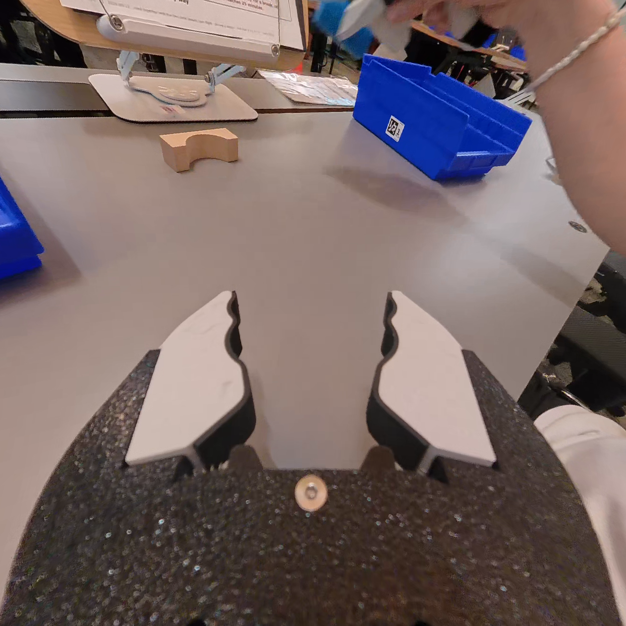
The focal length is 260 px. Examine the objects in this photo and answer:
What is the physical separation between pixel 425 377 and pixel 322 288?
19.2cm

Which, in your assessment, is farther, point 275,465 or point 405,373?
point 275,465

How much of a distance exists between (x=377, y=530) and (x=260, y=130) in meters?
0.544

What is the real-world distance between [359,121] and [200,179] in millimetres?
433

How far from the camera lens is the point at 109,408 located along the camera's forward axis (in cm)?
6.9

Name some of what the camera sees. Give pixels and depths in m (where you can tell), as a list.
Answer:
- tan wooden arch block (200, 149): 0.344 m
- bracelet (579, 52)
- white stand (172, 98): 0.421 m
- blue bin (437, 118): 0.436 m
- grey table (305, 220): 0.324 m

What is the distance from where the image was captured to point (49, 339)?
17.8cm

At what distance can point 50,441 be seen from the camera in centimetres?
14.7

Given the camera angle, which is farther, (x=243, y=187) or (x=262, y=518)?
(x=243, y=187)

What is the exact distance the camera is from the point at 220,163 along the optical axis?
359 millimetres

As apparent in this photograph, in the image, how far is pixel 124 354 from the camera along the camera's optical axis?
7.25 inches

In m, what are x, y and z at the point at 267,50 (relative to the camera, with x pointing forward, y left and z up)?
(0.359, 0.063, 0.358)

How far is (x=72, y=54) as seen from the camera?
113.7 cm

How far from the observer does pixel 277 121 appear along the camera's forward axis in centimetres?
48.8

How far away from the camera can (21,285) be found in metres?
0.196

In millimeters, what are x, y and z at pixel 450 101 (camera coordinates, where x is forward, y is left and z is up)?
(587, -308, 472)

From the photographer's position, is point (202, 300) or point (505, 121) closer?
point (202, 300)

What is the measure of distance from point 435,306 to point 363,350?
11.1 centimetres
